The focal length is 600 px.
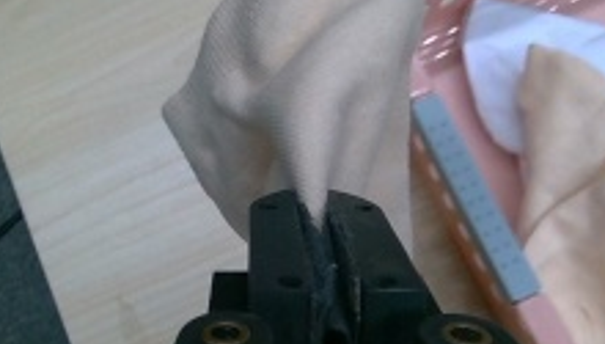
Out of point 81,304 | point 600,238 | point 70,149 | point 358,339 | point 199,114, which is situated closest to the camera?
point 358,339

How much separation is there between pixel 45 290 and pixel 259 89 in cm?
88.3

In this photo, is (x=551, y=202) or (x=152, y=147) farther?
(x=152, y=147)

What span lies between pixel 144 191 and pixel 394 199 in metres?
0.169

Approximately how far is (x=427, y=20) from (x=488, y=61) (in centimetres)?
3.6

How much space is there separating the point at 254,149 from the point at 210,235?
0.155 meters

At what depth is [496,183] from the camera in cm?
29.5

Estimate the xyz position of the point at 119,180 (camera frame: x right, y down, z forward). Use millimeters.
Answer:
(-94, 4, 301)

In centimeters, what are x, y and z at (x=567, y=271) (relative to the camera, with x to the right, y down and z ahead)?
(11.3, 4.3, 26.2)

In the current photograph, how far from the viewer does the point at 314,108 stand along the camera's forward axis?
121mm

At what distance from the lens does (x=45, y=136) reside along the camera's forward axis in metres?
0.308

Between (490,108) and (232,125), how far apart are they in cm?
18.0

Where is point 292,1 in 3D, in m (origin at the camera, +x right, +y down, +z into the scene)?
(-0.002, -0.036, 0.130)

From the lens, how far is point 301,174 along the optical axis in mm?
122

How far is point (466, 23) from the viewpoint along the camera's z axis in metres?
0.306

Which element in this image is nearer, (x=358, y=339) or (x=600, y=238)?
(x=358, y=339)

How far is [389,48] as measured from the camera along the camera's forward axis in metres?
0.133

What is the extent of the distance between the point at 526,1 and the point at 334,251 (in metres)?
0.261

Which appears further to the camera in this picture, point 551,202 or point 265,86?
point 551,202

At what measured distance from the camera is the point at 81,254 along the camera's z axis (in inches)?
11.44

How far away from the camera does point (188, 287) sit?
0.938 ft

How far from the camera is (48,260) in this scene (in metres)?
0.290

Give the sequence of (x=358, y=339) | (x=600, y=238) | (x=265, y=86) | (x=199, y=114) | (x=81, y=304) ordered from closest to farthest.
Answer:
1. (x=358, y=339)
2. (x=265, y=86)
3. (x=199, y=114)
4. (x=600, y=238)
5. (x=81, y=304)
